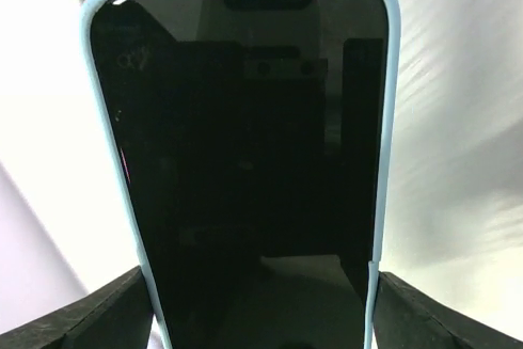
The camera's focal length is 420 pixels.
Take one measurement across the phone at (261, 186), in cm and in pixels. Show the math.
Real size ≈ 7.3 cm
Edge pixels: (121, 186), (386, 186)
Apparent size = 386 − 121 = 265 px
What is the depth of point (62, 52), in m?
0.368
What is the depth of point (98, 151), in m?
0.421
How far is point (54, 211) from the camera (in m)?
0.703
